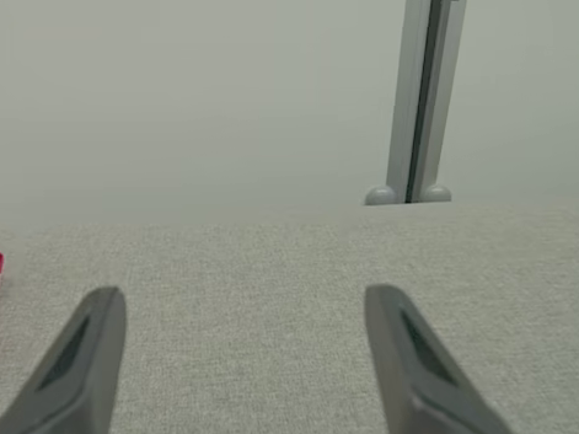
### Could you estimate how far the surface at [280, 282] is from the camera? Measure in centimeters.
Around 35.4 centimeters.

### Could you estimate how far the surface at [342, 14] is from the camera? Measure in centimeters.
Around 71.0 centimeters.

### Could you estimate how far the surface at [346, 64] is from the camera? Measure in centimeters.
Around 73.5 centimeters.

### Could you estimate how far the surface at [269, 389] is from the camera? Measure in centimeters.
Around 26.7 centimeters.

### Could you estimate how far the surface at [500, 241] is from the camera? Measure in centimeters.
Around 40.1 centimeters.

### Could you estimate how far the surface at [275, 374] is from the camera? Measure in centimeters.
Around 27.6 centimeters.

